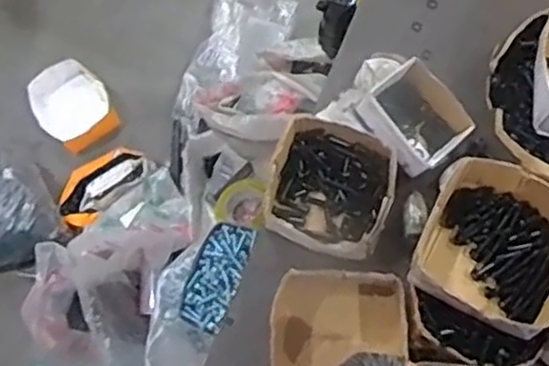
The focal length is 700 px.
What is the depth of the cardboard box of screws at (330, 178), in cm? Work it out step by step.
Opposite edges: (350, 127), (310, 250)
True size: about 15.5 cm
Size in the image = sqrt((350 - 310)^2 + (250 - 127)^2) = 129 px
Distance = focal length * true size / size in the image = 700 * 15.5 / 129 = 84.1 cm
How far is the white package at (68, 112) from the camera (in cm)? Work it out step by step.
Opposite edges: (48, 66), (94, 143)
True size: about 20.1 cm
Size in the image = sqrt((94 - 48)^2 + (143 - 66)^2) = 90 px
Distance = focal length * true size / size in the image = 700 * 20.1 / 90 = 156.3 cm
